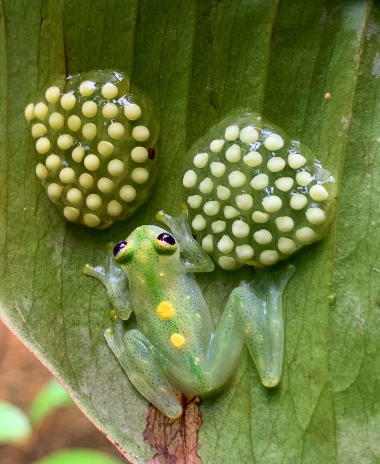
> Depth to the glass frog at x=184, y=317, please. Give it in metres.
In this image, the depth of the glass frog at x=184, y=317 is roughly 0.081 m.
